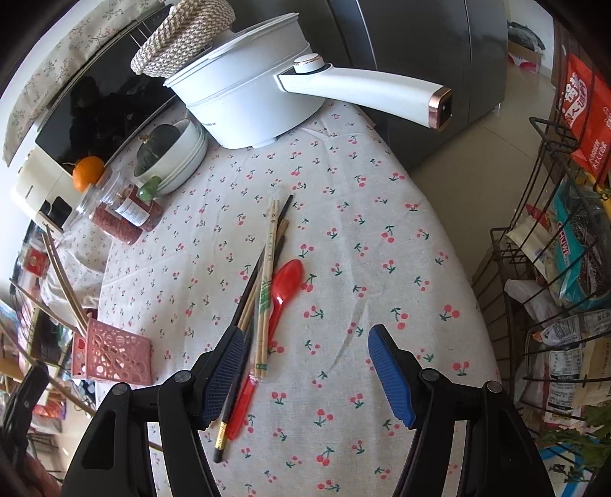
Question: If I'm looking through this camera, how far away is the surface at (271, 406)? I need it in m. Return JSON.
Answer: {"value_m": 0.178}

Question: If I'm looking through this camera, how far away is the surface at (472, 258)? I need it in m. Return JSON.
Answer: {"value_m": 0.454}

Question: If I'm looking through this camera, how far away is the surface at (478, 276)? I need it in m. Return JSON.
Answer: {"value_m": 0.342}

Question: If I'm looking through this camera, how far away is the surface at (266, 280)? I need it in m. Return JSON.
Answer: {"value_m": 0.221}

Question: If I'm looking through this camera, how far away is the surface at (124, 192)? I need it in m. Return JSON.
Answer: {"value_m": 0.284}

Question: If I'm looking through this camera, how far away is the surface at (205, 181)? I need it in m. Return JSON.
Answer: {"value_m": 0.350}

